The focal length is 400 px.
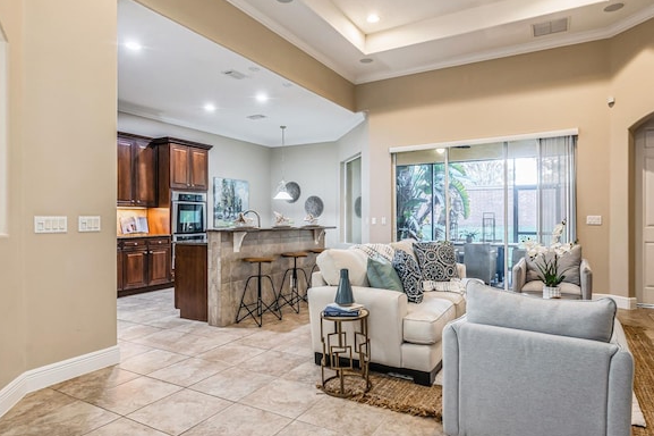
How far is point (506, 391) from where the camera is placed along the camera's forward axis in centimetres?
180

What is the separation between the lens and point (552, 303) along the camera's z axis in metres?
1.81

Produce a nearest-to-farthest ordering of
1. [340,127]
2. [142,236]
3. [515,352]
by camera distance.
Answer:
[515,352]
[142,236]
[340,127]

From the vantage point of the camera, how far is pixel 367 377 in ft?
9.25

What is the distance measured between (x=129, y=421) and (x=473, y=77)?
19.7 ft

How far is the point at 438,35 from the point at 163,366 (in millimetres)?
5114

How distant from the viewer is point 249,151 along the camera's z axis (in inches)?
372

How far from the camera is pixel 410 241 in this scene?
4682mm

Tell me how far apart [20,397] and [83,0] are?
289cm

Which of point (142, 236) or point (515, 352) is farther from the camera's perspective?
point (142, 236)

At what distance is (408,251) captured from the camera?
14.1 feet

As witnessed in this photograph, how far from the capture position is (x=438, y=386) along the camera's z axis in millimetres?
2816

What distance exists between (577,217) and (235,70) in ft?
16.4

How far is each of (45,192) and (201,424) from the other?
1.97m

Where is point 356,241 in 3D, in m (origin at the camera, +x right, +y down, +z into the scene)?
(0.64, 0.50, 8.60)

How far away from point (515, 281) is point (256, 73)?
161 inches

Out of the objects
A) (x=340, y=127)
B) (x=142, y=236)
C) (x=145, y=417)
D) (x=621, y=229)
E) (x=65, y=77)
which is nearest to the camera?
(x=145, y=417)

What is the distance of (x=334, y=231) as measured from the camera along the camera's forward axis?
30.1 feet

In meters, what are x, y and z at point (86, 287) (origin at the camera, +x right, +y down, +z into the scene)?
(-1.87, 0.54, 3.12)

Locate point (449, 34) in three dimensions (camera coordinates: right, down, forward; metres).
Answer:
(1.66, -2.48, 5.29)

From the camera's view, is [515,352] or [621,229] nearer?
[515,352]

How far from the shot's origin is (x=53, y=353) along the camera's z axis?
2926mm

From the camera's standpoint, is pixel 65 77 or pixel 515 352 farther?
pixel 65 77
